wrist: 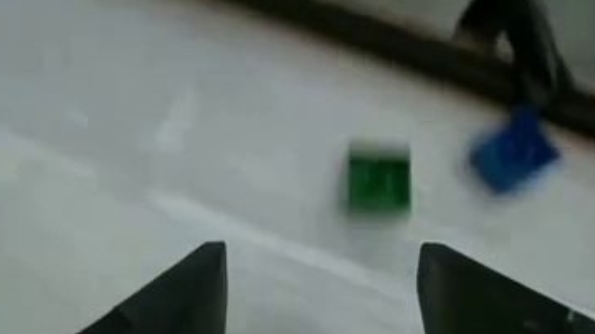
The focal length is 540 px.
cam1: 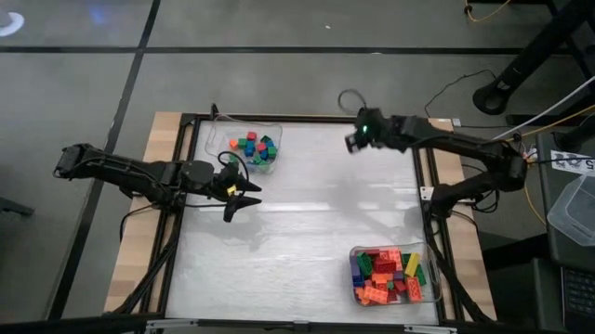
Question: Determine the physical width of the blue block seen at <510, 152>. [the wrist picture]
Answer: I'd put it at 40 millimetres.

